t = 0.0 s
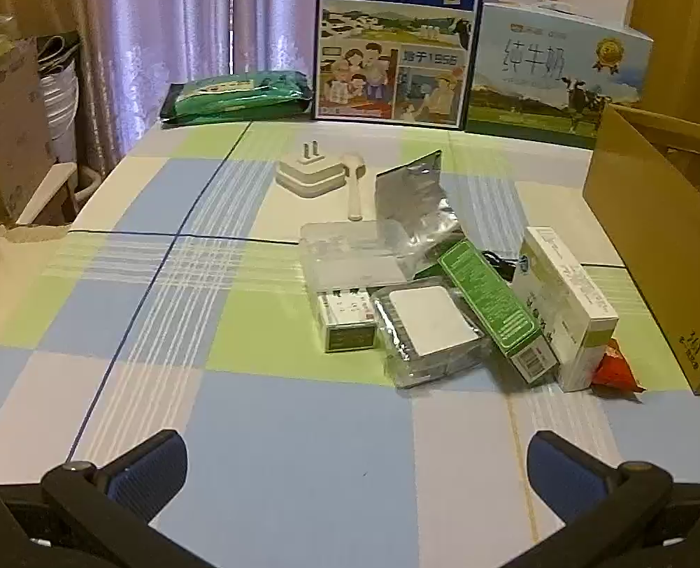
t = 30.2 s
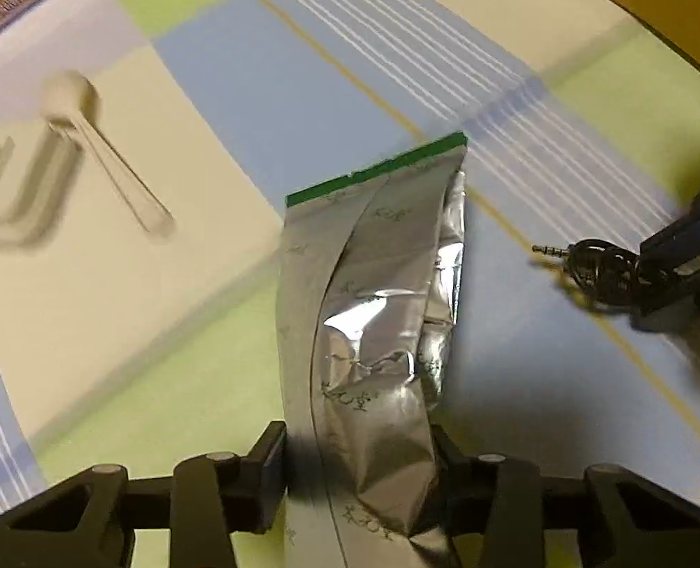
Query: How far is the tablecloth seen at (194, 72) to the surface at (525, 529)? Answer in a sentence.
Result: The 3D distance between the tablecloth seen at (194, 72) and the surface at (525, 529) comes to 0.258 m.
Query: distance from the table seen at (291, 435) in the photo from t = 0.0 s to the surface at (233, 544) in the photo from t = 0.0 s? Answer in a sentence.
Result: The distance separating the table seen at (291, 435) in the photo from t = 0.0 s and the surface at (233, 544) in the photo from t = 0.0 s is roughly 0.084 m.
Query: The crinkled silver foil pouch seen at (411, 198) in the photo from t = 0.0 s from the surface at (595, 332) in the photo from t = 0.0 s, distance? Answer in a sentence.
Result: The real-world distance between the crinkled silver foil pouch seen at (411, 198) in the photo from t = 0.0 s and the surface at (595, 332) in the photo from t = 0.0 s is approximately 0.214 m.
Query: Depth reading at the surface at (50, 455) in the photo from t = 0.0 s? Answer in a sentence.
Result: The surface at (50, 455) in the photo from t = 0.0 s is at a depth of 0.290 m.
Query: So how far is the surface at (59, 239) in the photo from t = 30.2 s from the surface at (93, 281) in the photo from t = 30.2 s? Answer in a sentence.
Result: The actual distance between the surface at (59, 239) in the photo from t = 30.2 s and the surface at (93, 281) in the photo from t = 30.2 s is close to 0.033 m.
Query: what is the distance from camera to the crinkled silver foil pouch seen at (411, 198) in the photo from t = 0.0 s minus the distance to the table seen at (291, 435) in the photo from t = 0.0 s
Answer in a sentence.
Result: The crinkled silver foil pouch seen at (411, 198) in the photo from t = 0.0 s is farther from the camera than the table seen at (291, 435) in the photo from t = 0.0 s by 0.150 m.
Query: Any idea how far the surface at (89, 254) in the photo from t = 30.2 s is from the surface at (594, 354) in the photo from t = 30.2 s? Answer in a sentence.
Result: Taking depth into account, the surface at (89, 254) in the photo from t = 30.2 s and the surface at (594, 354) in the photo from t = 30.2 s are 0.213 m apart.
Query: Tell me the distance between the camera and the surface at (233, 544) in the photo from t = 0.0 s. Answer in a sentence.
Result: The range from the camera to the surface at (233, 544) in the photo from t = 0.0 s is 0.260 m.
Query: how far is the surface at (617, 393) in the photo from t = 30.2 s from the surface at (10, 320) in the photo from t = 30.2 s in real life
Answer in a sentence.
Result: The surface at (10, 320) in the photo from t = 30.2 s and the surface at (617, 393) in the photo from t = 30.2 s sit about 0.258 m from each other.
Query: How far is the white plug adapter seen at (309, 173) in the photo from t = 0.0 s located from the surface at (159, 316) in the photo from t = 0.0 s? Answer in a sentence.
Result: Between the white plug adapter seen at (309, 173) in the photo from t = 0.0 s and the surface at (159, 316) in the photo from t = 0.0 s, the distance is 0.237 m.
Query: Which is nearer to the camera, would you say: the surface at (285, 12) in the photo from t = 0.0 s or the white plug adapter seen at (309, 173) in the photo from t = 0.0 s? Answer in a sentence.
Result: Between the surface at (285, 12) in the photo from t = 0.0 s and the white plug adapter seen at (309, 173) in the photo from t = 0.0 s, the one more in the foreground is the white plug adapter seen at (309, 173) in the photo from t = 0.0 s.
